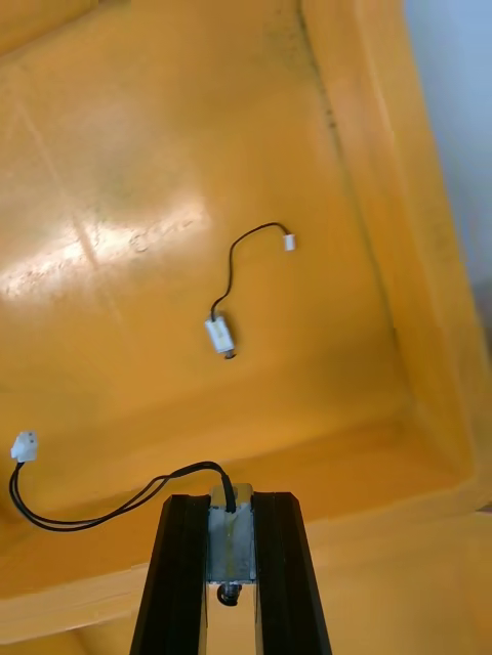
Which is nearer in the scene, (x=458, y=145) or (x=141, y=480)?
(x=458, y=145)

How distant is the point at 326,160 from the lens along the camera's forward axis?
21.3 cm

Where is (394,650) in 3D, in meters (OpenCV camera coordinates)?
(0.118, 0.250, 0.299)

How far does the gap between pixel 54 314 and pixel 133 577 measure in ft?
0.517

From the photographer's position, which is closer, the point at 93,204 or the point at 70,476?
the point at 93,204

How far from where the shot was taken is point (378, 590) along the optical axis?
285 mm

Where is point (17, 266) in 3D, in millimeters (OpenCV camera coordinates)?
(-131, -31, 241)

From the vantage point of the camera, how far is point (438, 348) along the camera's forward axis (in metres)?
0.176

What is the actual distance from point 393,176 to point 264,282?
0.313 feet

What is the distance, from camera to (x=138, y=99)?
212 millimetres

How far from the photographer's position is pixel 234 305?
238mm

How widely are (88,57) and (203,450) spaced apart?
238 millimetres

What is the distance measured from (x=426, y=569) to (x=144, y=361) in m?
0.242

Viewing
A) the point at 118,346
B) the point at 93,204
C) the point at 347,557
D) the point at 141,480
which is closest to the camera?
the point at 347,557

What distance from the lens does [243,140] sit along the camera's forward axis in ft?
0.701

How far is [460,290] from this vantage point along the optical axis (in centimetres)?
16.1

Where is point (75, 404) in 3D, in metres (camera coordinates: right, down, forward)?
(-0.106, 0.057, 0.264)

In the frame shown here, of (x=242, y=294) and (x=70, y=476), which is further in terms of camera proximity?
(x=70, y=476)

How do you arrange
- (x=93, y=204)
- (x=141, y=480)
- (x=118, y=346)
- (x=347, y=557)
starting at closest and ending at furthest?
1. (x=347, y=557)
2. (x=93, y=204)
3. (x=118, y=346)
4. (x=141, y=480)

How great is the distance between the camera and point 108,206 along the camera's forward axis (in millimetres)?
228

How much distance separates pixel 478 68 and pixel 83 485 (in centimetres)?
34.3

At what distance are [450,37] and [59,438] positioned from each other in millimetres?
324

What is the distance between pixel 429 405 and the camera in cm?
22.4
